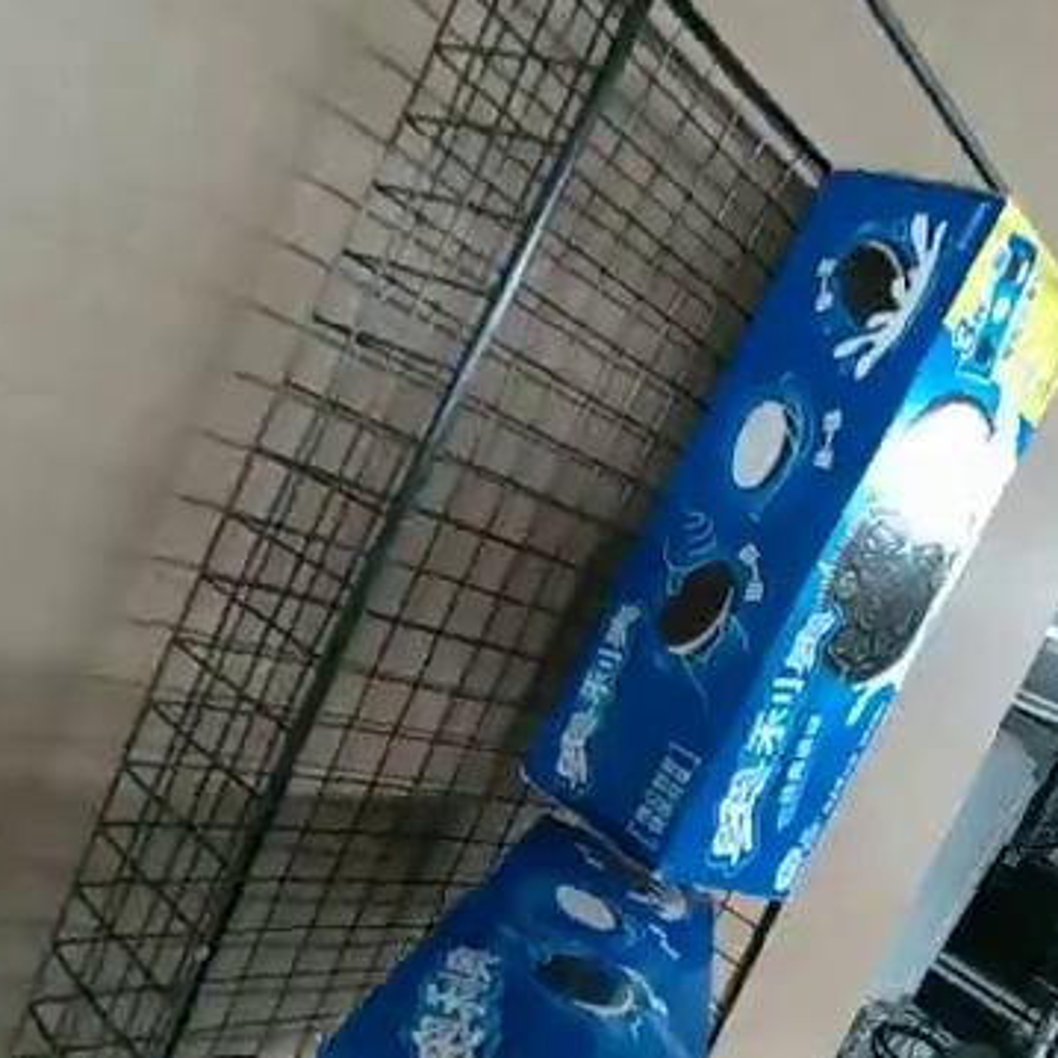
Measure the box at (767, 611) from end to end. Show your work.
Real size ≈ 17.0 cm
Endpoints: (637, 857), (988, 196)
Size in pixels = √((988 − 637)² + (857 − 196)²) = 748 px
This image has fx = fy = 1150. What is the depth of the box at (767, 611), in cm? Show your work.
Depth = focal length × real size / size in pixels = 1150 × 17.0 / 748 = 26.1 cm
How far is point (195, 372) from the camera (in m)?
0.203
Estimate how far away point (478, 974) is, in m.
0.188
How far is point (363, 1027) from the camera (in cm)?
15.6
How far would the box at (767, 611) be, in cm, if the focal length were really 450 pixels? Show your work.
Depth = focal length × real size / size in pixels = 450 × 17.0 / 748 = 10.2 cm
